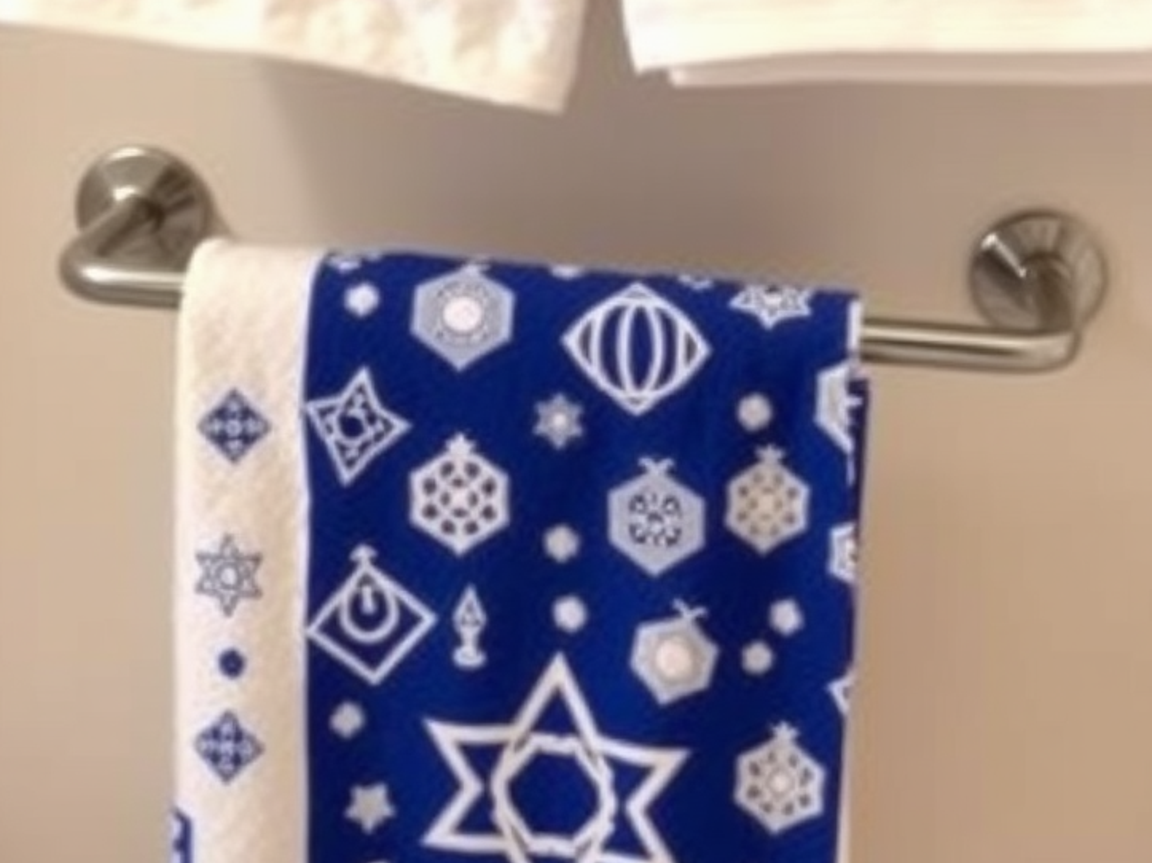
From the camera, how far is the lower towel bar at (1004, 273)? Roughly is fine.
about 119 centimeters
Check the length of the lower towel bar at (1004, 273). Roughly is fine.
about 38 centimeters
